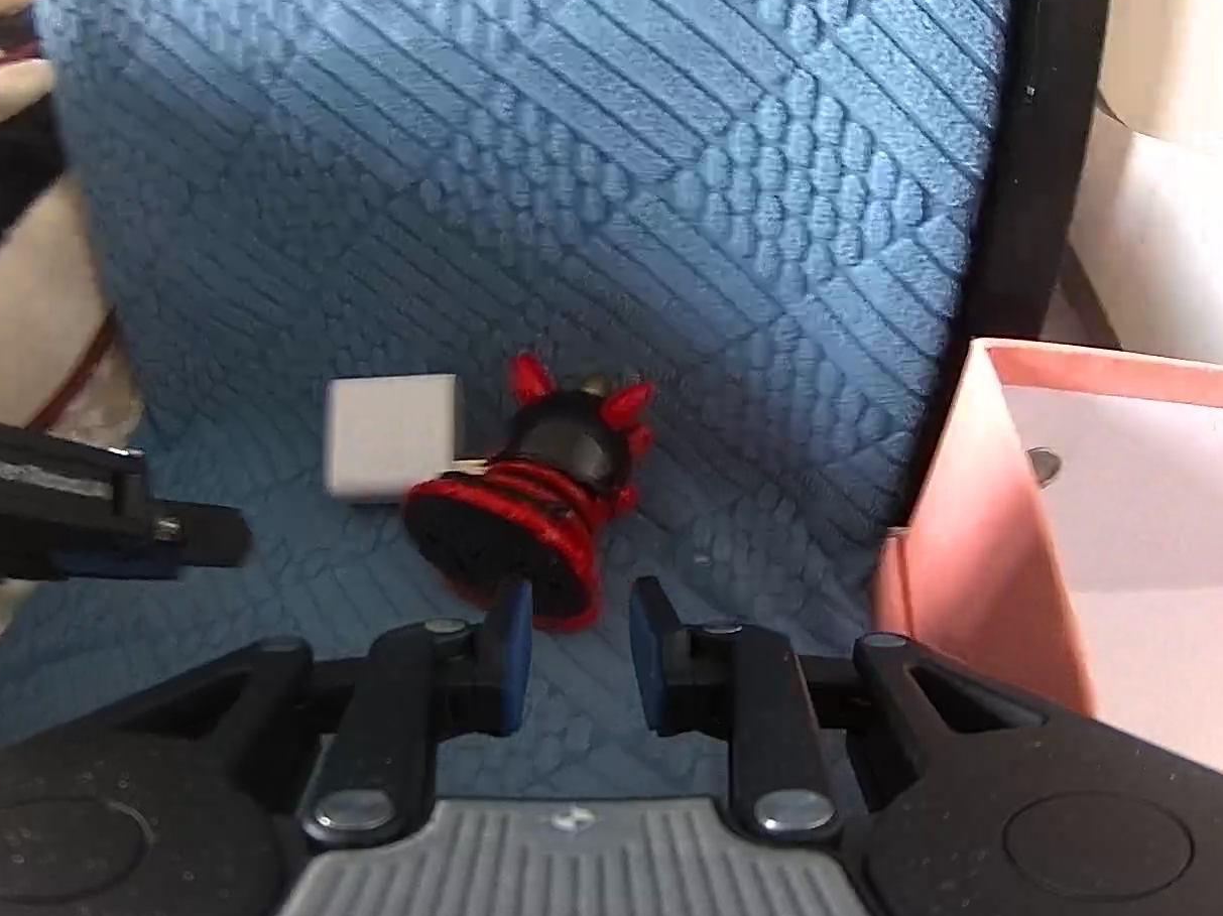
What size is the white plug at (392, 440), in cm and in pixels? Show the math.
Real size ≈ 5.1 cm
Edge pixels: (390, 376), (395, 500)
Size in the image = √((395 - 390)² + (500 - 376)²) = 124 px
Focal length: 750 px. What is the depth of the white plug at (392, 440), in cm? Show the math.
Distance from the camera = focal length × real size / size in the image = 750 × 5.1 / 124 = 30.8 cm
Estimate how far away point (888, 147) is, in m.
0.19
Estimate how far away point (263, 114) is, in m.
0.24
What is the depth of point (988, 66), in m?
0.16
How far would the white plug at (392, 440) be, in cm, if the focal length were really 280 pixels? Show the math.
Distance from the camera = focal length × real size / size in the image = 280 × 5.1 / 124 = 11.5 cm
